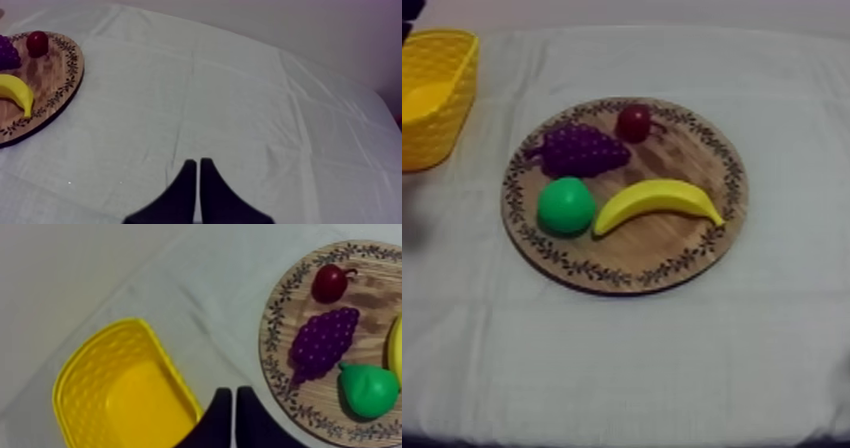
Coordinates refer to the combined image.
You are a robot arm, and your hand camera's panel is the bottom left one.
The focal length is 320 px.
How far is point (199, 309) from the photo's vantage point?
52.9 cm

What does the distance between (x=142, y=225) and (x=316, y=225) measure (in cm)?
32.1

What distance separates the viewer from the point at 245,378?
1.505ft

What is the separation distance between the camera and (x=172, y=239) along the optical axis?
2.005 feet

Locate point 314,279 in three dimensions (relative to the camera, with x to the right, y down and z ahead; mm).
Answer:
(169, -85, 441)

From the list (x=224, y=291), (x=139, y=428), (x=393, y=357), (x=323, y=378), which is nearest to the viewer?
(x=393, y=357)

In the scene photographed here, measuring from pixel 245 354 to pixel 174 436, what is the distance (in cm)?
16.8

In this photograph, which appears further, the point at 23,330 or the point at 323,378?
the point at 23,330

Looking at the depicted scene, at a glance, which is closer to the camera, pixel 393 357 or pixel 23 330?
pixel 393 357

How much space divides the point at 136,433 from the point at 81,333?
0.25 meters

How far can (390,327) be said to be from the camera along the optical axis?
15.87 inches

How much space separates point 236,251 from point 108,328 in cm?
26.5

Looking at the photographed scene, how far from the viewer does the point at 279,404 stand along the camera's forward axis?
16.77 inches

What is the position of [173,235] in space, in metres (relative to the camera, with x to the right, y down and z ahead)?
(-0.057, -0.204, 0.609)

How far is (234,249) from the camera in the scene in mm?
552

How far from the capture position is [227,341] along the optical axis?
1.611ft

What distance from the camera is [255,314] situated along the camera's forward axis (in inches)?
19.31
